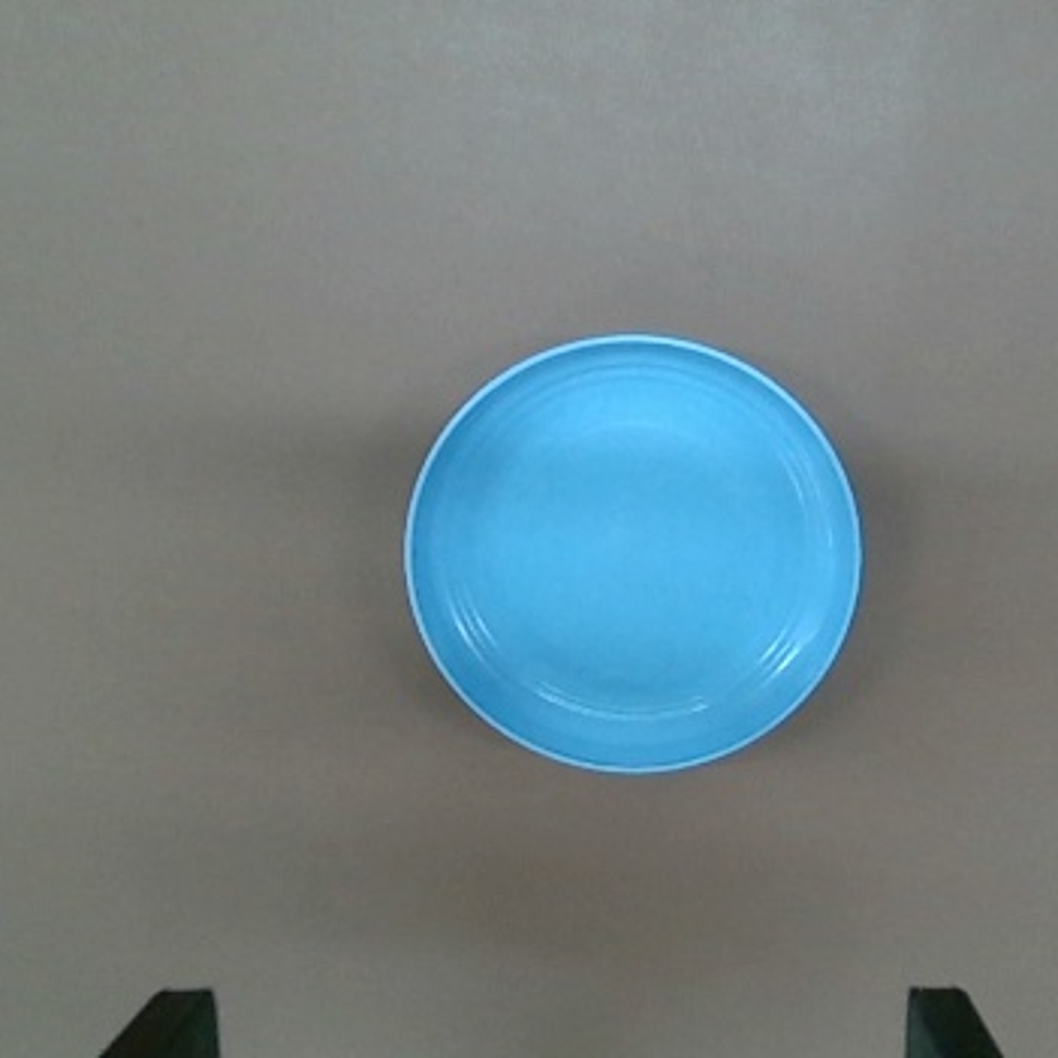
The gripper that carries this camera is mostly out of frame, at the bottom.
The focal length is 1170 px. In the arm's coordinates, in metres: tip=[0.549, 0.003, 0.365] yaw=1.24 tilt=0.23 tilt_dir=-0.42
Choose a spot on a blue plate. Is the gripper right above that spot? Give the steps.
Blue plate: at (634, 513)
Spot straight below the gripper: (629, 452)
Offset right in the picture ≈ 0.002 m
Offset up in the picture ≈ -0.028 m
Picture right, in the arm's axes = (cos(yaw), sin(yaw)) = (cos(1.24), sin(1.24)) = (0.325, 0.946)
Picture up, in the arm's axes = (-sin(yaw), cos(yaw)) = (-0.946, 0.325)
Move = offset right * picture right + offset up * picture up = 0.002 * (0.325, 0.946) + (-0.028) * (-0.946, 0.325) = (0.027, -0.007) m
Goal = tip + move = (0.549, 0.003) + (0.027, -0.007) = (0.576, -0.004) m
Length of the move = sqrt(0.027^2 + (-0.007)^2) = 0.028 m
Lined up (within 0.02 m)? 0.028 >= 0.02, so no
